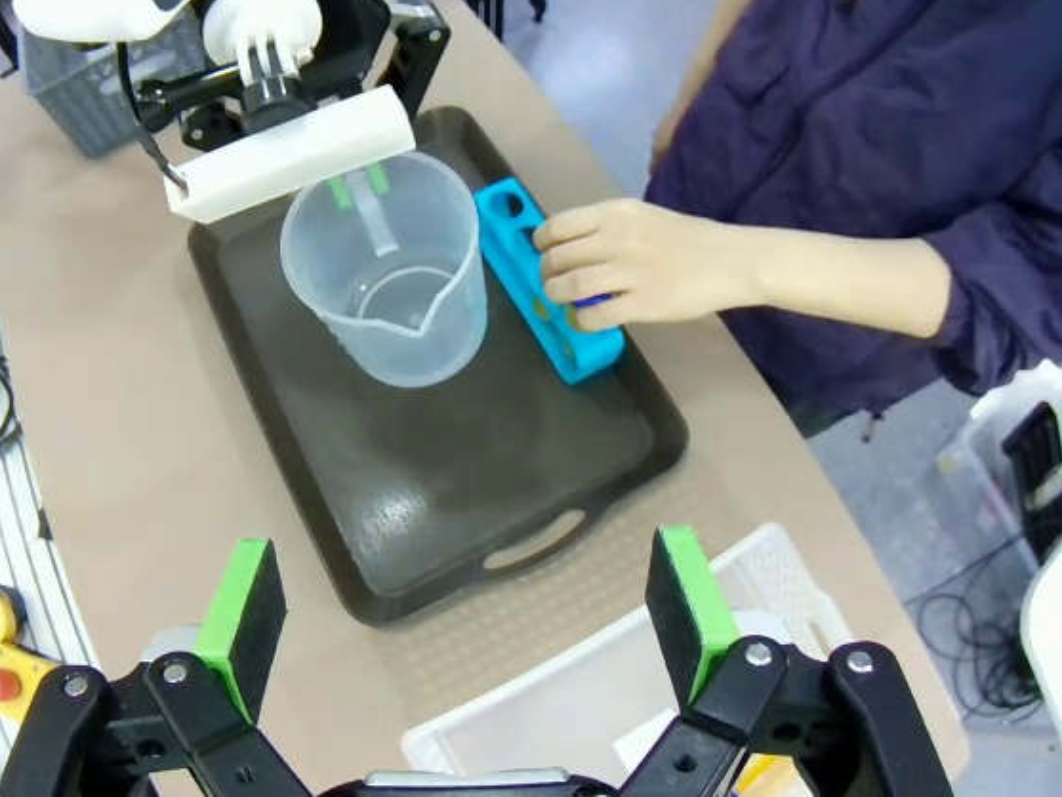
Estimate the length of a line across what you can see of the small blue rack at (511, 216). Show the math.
Physical size ≈ 17.2 cm
Edges: (485, 189), (600, 368)
Apparent size = √((600 − 485)² + (368 − 189)²) = 213 px
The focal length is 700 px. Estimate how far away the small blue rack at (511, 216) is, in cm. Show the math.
Distance = focal length × physical size ÷ apparent size = 700 × 17.2 ÷ 213 = 56.5 cm
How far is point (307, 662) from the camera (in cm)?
47.7
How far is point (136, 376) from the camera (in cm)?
57.0
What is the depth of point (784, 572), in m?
0.427
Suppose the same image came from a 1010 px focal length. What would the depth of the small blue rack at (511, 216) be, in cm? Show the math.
Distance = focal length × physical size ÷ apparent size = 1010 × 17.2 ÷ 213 = 81.6 cm
